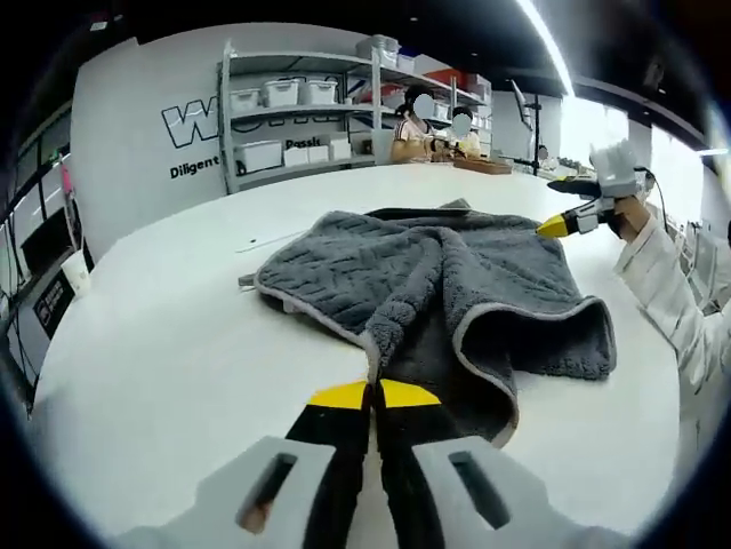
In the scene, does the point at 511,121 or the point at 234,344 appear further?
the point at 511,121

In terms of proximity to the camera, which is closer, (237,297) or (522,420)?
(522,420)

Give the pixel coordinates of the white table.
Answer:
[160,355]

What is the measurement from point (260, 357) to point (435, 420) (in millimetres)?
137

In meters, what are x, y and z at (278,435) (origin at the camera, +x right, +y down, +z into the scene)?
(-0.053, 0.093, 0.110)

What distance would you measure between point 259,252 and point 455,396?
0.302 metres

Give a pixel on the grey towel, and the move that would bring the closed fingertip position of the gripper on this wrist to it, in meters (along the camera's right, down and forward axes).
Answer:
[434,286], offset (0.051, -0.042, 0.052)

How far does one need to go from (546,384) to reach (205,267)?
1.329ft

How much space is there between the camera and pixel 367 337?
135mm

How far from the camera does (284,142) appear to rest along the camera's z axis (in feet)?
7.476

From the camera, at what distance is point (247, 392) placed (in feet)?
0.439

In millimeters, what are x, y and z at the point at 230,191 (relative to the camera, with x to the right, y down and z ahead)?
(-1445, -857, 2092)

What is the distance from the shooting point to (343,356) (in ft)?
0.542

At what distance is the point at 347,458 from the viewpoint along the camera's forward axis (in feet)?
0.199

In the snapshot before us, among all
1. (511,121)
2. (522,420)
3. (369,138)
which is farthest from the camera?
(511,121)

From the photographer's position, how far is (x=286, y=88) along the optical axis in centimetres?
148.1

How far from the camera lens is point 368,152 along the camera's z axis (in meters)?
2.911

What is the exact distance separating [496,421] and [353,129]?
10.632 feet

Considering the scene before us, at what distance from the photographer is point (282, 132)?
7.233ft
